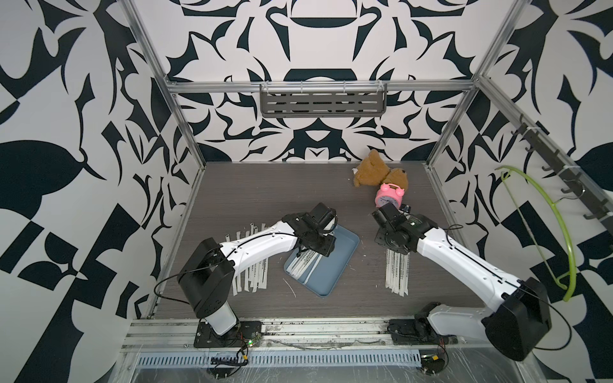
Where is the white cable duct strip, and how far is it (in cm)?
(397, 357), 72.1 cm
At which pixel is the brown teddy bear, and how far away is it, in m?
(373, 171), 1.076 m
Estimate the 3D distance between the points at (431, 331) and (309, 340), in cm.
35.3
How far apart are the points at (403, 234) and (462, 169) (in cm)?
66.4
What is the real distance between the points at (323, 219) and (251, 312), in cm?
42.5
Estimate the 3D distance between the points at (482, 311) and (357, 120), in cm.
82.4
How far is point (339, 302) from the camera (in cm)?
82.4
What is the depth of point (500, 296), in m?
0.42
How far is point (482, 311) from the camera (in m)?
0.52
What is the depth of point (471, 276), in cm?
46.8
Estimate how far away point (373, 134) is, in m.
1.15
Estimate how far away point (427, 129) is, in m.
1.13
